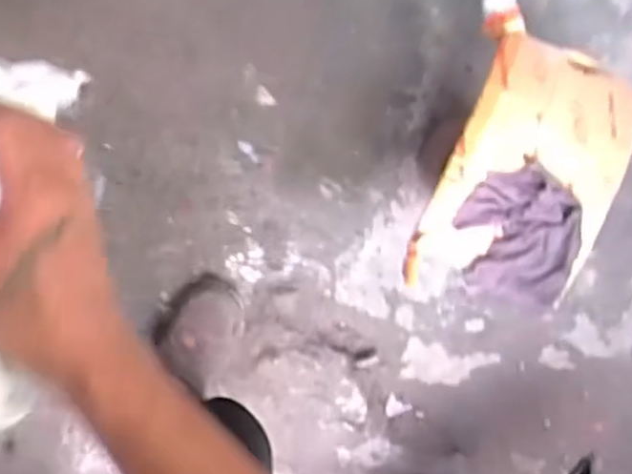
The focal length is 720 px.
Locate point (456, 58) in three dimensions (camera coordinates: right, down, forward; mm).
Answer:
(221, -284, 1151)

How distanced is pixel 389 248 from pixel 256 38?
0.393 metres

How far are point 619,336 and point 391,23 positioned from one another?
65.4 cm

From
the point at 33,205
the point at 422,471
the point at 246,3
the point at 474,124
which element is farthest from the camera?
the point at 422,471

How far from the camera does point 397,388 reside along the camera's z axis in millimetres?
1216

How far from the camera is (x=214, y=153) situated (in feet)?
3.636

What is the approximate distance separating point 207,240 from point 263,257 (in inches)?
3.63

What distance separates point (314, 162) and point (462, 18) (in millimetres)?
319

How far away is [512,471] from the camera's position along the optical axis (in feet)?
4.166

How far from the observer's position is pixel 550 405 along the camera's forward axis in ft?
4.200

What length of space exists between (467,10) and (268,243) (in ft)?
1.567

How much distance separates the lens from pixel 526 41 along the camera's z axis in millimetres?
973

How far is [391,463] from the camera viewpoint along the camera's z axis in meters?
1.217

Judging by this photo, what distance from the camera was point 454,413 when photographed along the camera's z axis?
4.076ft

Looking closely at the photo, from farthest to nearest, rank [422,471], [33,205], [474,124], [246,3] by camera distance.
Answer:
[422,471], [246,3], [474,124], [33,205]

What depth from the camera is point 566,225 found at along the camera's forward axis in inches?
38.64

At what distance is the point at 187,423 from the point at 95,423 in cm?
4.4

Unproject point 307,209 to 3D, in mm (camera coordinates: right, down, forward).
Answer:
(-14, -45, 1150)

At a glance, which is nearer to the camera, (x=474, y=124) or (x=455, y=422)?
(x=474, y=124)

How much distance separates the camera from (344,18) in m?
1.111

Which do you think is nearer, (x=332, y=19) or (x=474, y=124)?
(x=474, y=124)

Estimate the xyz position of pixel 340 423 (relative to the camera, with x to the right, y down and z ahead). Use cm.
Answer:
(3.7, 29.9, 117.5)
